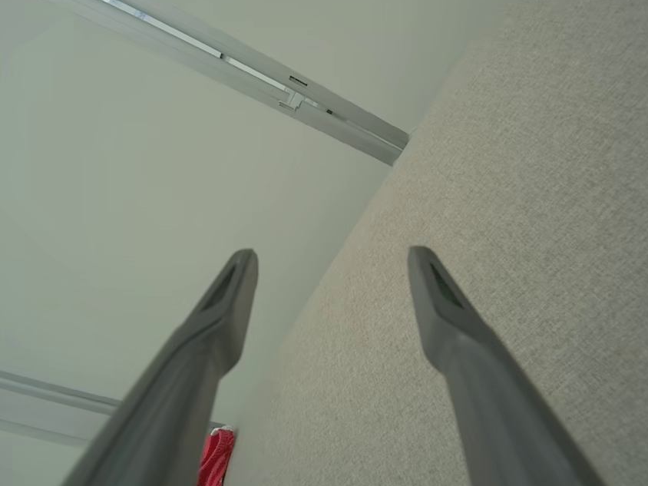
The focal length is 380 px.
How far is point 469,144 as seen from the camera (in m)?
0.304

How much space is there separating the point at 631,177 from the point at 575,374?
95mm

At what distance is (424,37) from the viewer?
661 mm

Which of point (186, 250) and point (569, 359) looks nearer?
point (569, 359)

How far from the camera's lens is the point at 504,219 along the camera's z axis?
0.238 metres

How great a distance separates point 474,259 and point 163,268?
2.600ft

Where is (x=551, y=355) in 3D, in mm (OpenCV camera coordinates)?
(109, 54, 182)

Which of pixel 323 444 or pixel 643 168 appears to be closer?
pixel 643 168

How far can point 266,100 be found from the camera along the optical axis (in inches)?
27.75

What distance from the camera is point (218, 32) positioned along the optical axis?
64.4 cm

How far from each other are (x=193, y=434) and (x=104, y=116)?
2.591ft

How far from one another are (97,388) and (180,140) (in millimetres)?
798

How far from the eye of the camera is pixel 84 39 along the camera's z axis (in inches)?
24.64

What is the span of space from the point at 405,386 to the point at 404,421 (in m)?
0.022

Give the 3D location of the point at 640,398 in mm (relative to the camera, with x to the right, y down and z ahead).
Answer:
(123, 60, 145)

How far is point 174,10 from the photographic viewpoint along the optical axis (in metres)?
0.619

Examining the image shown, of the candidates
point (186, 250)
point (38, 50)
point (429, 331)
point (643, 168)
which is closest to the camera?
point (429, 331)

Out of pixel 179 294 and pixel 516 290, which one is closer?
pixel 516 290

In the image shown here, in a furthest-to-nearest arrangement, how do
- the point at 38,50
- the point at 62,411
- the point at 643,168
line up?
the point at 62,411
the point at 38,50
the point at 643,168

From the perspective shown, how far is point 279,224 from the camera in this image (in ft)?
2.760

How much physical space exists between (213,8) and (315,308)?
0.533m

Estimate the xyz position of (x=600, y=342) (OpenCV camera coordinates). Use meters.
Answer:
(0.121, 0.043, 0.164)

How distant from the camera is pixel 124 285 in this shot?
902 mm
